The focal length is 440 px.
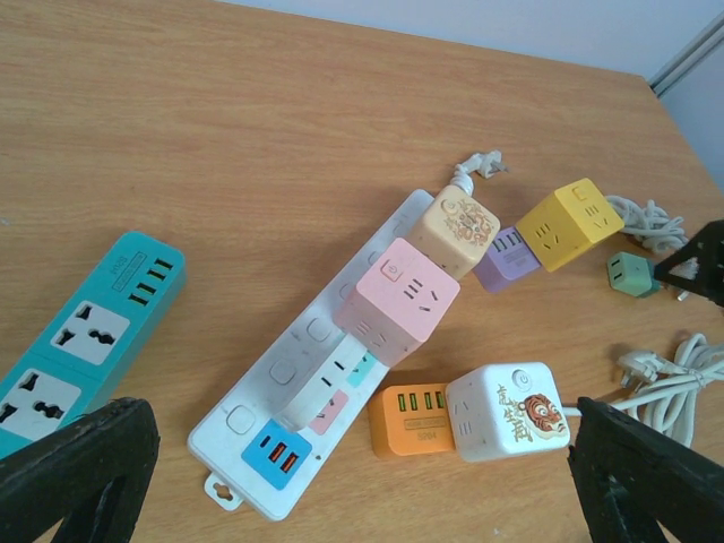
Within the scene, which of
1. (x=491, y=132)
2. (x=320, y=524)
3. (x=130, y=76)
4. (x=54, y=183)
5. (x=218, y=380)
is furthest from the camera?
(x=491, y=132)

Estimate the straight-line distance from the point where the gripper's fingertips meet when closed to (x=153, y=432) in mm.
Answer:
45

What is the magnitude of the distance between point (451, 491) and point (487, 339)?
0.446 feet

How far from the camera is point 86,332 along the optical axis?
278 millimetres

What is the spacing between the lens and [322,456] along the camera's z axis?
11.36 inches

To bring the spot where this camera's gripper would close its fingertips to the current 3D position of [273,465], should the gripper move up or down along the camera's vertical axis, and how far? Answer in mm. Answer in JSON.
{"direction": "down", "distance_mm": 90}

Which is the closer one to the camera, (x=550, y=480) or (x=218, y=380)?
(x=218, y=380)

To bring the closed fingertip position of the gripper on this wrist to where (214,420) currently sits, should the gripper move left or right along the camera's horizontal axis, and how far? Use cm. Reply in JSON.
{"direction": "left", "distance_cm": 9.1}

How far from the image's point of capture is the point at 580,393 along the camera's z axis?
16.29 inches

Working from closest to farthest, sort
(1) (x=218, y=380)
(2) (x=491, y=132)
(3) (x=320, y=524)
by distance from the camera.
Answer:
(3) (x=320, y=524)
(1) (x=218, y=380)
(2) (x=491, y=132)

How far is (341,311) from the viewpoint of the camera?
318mm

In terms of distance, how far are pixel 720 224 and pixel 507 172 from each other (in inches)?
8.62

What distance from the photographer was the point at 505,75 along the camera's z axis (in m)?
0.633

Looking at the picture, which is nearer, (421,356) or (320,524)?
(320,524)

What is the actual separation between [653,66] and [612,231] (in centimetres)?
57.0

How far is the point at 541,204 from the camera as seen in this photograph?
40.8 cm

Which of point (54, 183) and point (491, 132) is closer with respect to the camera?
point (54, 183)

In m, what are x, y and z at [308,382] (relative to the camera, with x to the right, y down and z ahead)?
(-0.028, 0.064, 0.247)

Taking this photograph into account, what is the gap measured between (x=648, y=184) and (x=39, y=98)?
2.383 ft

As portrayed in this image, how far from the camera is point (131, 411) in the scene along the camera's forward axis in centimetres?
8.6

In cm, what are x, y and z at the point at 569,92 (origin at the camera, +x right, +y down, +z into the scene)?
(32.1, -26.8, 66.8)

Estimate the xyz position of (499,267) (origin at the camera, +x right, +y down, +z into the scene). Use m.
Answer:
(0.132, -0.001, 0.414)

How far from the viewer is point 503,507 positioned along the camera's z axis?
13.38 inches

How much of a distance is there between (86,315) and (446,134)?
1.373 feet

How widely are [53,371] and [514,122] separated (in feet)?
1.856

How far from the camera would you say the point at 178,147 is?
40.0 centimetres

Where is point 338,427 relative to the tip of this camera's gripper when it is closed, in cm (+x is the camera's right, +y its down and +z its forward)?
(-1.4, 7.4, 20.6)
